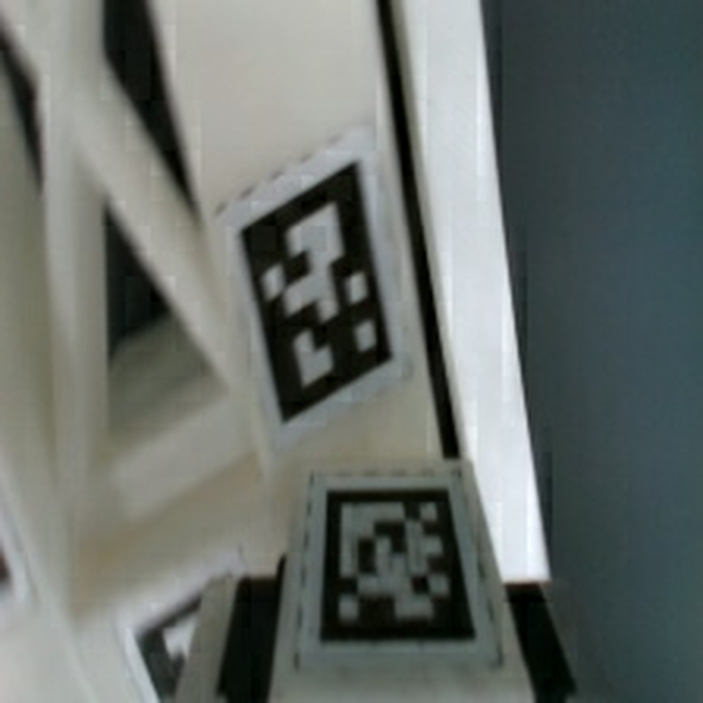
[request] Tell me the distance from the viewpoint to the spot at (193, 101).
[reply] Somewhere near 8 centimeters.
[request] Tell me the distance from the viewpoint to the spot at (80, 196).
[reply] Somewhere near 9 centimeters.
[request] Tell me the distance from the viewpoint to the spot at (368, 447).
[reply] Somewhere near 9 centimeters.
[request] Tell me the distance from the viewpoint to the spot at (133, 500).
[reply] Somewhere near 10 centimeters.
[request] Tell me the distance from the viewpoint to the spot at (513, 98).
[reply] Somewhere near 17 centimeters.
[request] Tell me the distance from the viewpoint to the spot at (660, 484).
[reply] Somewhere near 21 centimeters.
